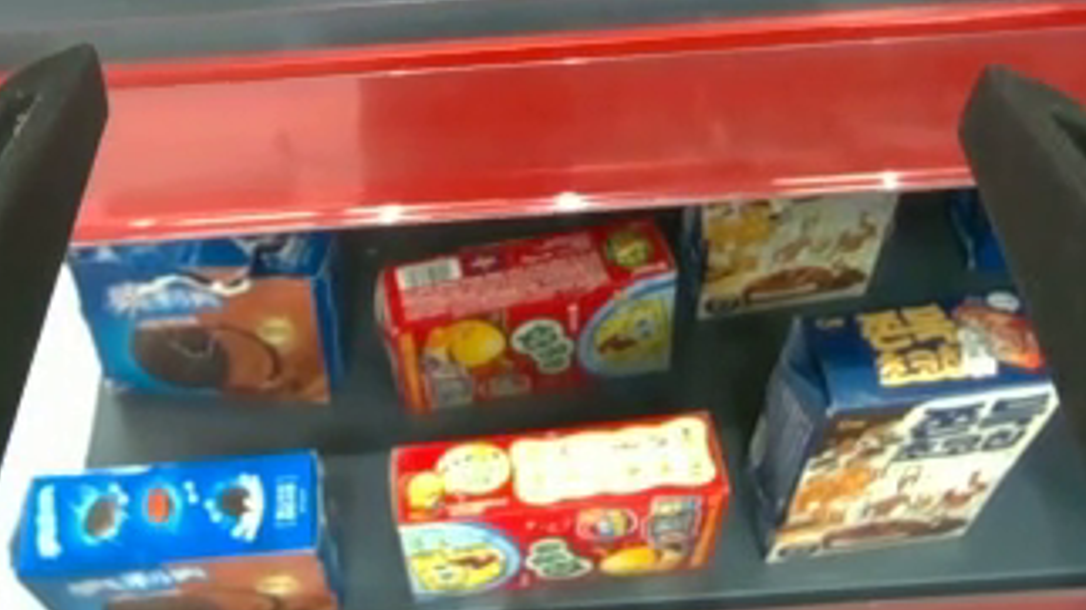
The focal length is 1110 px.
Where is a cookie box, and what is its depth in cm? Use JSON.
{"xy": [531, 510], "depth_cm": 47.3}
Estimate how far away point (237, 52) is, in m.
0.232
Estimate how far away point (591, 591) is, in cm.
51.7
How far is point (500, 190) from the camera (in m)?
0.237
